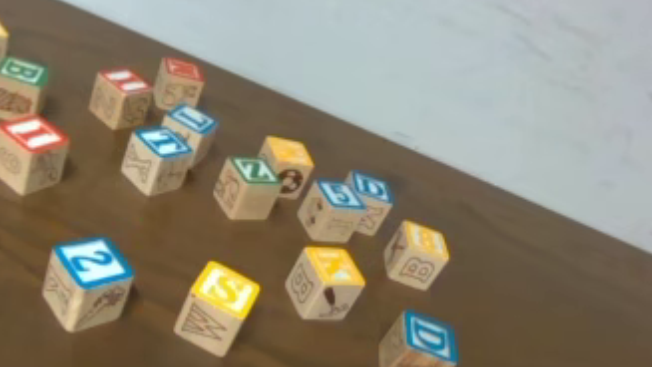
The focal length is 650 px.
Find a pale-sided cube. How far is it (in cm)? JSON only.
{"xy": [90, 274], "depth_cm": 29.8}
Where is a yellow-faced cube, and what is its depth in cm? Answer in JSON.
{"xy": [224, 294], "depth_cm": 31.9}
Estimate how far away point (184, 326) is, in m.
0.327
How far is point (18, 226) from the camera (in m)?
0.350
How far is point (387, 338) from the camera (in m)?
0.367
